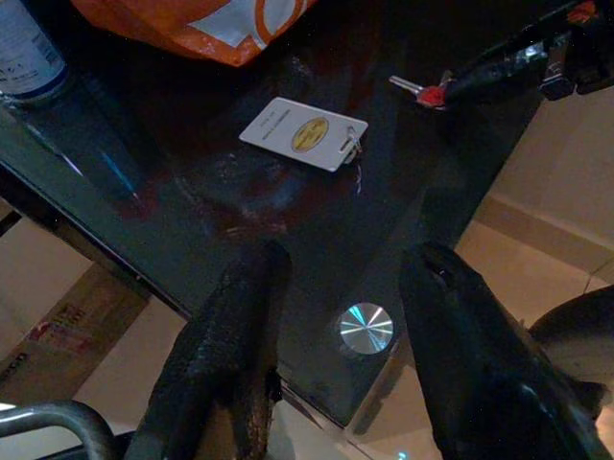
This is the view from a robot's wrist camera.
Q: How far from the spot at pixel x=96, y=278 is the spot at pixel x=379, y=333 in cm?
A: 68.3
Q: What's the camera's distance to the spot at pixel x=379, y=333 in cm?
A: 21.7
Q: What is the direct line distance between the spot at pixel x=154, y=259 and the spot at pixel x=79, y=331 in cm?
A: 63.2
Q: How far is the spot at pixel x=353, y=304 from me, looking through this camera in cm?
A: 22.5
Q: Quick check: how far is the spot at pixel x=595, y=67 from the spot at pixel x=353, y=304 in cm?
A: 17.2
